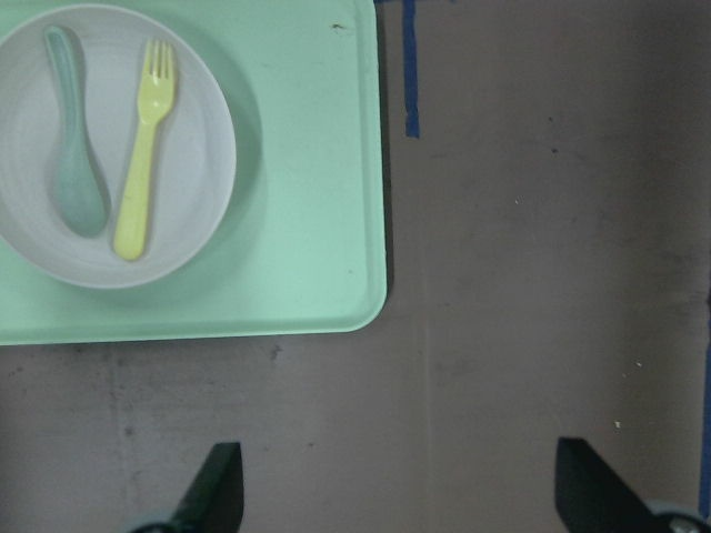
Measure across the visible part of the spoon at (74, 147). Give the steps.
Real size ≈ 14.8 cm
Opposite edges: (64, 29), (83, 235)
Apparent size = √((83 − 64)² + (235 − 29)²) = 207 px
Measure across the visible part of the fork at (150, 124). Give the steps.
Real size ≈ 16.2 cm
Opposite edges: (128, 260), (165, 42)
Apparent size = √((165 − 128)² + (260 − 42)²) = 221 px
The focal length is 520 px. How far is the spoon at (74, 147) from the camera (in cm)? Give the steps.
Depth = focal length × real size / apparent size = 520 × 14.8 / 207 = 37.2 cm
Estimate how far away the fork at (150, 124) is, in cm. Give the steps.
Depth = focal length × real size / apparent size = 520 × 16.2 / 221 = 38.1 cm
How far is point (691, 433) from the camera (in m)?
0.43
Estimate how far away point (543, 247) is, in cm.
40.4
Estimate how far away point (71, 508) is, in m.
0.43
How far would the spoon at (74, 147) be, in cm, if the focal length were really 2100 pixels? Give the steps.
Depth = focal length × real size / apparent size = 2100 × 14.8 / 207 = 150.1 cm
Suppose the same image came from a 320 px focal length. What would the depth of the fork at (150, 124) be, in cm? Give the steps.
Depth = focal length × real size / apparent size = 320 × 16.2 / 221 = 23.5 cm
